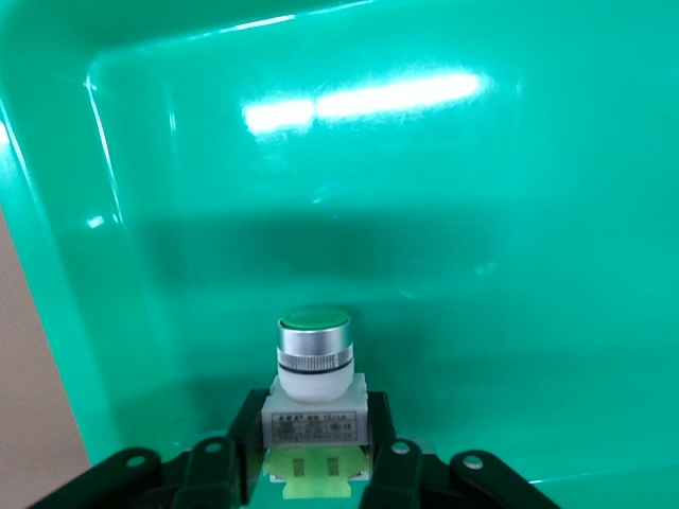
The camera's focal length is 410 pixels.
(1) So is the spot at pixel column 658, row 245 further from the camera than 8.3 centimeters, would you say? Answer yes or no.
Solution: Yes
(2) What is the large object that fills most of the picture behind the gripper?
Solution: It is a shiny green plastic tray or bin.
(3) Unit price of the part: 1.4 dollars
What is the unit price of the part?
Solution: 1.4 dollars
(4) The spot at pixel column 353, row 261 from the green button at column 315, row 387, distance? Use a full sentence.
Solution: The segment joining the spot at pixel column 353, row 261 and the green button at column 315, row 387 has a length of 5.3 centimeters.
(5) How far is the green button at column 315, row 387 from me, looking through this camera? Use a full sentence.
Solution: The green button at column 315, row 387 sits 14.3 centimeters from the camera.
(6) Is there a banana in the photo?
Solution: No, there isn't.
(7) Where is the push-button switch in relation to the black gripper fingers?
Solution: The push-button switch is held between the two black gripper fingers.
